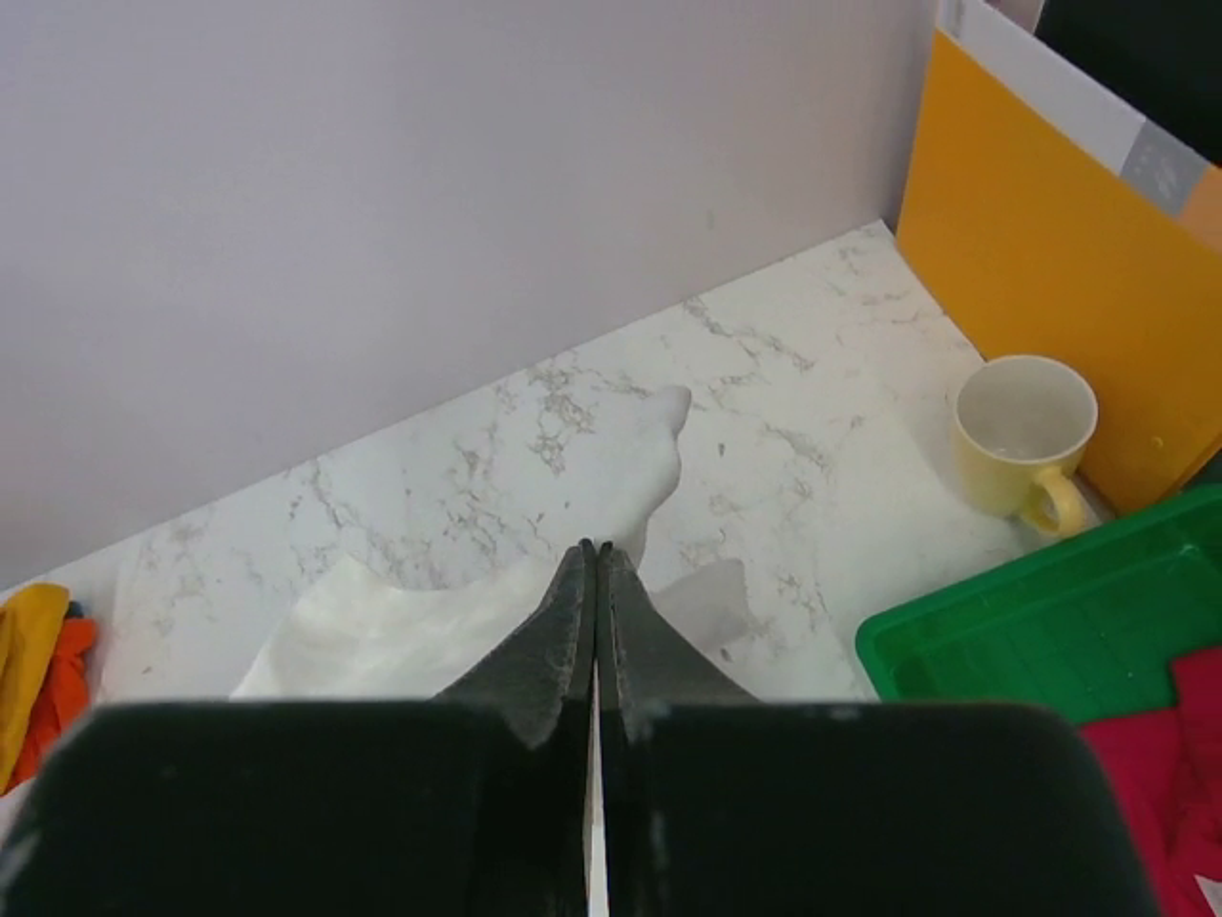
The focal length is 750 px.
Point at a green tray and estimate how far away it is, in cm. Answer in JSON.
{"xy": [1072, 629], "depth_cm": 48.0}
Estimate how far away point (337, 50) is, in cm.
47.7
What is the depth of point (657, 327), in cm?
72.5
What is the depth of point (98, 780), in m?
0.032
